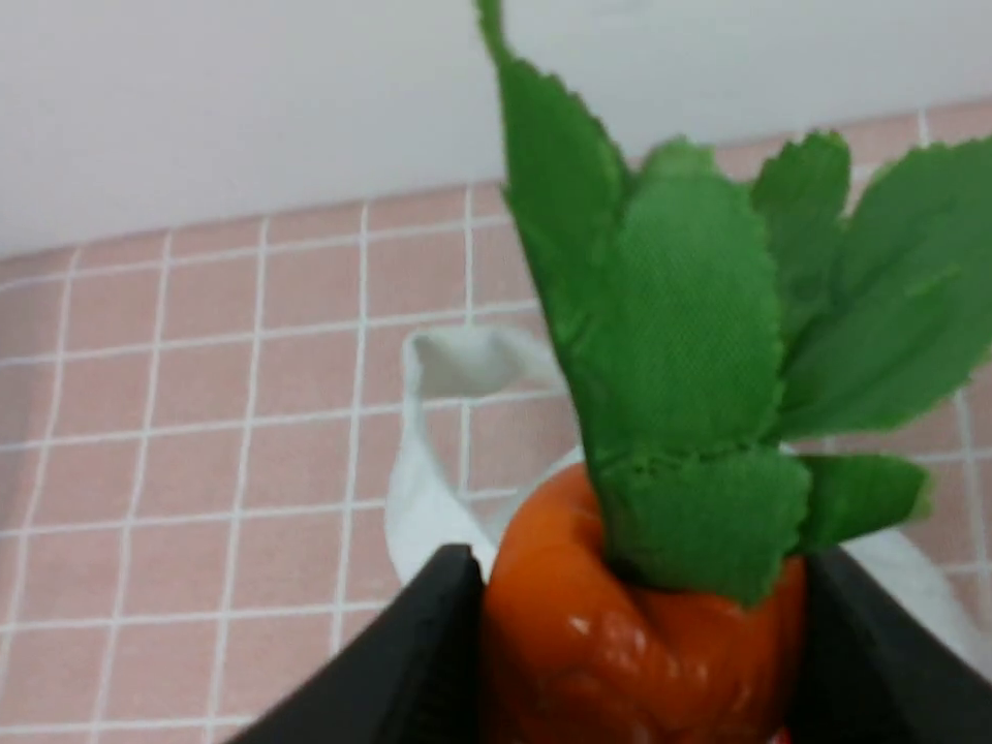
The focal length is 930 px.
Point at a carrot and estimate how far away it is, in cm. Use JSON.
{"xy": [623, 662], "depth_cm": 8.5}
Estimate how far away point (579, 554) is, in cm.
9.2
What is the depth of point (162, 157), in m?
0.378
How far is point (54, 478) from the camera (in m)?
0.394
